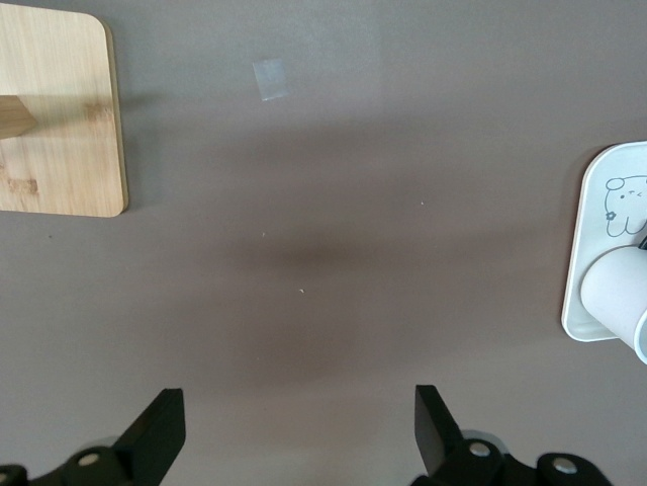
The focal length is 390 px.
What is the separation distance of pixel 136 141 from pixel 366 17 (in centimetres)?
21.7

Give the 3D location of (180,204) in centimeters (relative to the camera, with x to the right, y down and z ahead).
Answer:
(-13.4, -4.0, 35.8)

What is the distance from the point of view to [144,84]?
1.045 ft

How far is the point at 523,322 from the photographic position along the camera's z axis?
1.421ft

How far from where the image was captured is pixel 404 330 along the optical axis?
1.398 feet

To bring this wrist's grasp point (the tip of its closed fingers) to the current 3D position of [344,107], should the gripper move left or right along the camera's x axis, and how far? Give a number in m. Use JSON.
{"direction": "right", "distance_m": 0.025}

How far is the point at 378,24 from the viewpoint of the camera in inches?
12.34

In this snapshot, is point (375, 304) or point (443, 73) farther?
point (375, 304)

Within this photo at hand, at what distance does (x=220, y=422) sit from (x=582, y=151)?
479 mm

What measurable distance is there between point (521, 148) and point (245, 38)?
0.854ft

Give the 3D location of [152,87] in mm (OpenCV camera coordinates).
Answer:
(-144, -131, 320)

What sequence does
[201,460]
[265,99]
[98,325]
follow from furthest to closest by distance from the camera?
[201,460] > [98,325] > [265,99]

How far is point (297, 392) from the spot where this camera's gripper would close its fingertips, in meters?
0.30

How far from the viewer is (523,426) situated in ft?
1.62

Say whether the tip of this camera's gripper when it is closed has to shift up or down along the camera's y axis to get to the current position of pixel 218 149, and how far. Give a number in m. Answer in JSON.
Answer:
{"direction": "up", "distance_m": 0.148}

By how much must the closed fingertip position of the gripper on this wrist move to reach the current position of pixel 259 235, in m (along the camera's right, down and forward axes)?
(-0.054, -0.074, 0.210)

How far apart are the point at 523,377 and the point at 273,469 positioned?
32.9 centimetres

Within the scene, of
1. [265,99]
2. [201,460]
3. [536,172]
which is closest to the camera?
[265,99]

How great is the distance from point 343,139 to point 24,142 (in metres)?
0.26

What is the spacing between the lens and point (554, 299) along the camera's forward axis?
1.392 ft

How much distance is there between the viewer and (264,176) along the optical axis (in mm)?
354

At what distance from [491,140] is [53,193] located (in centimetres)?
39.1

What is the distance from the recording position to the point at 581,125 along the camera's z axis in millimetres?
354

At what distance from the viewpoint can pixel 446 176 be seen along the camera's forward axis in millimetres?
364

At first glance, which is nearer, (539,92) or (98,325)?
(539,92)

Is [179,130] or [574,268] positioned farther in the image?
[574,268]

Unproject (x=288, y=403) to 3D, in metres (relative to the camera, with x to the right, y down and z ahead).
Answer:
(-0.044, 0.181, 0.455)
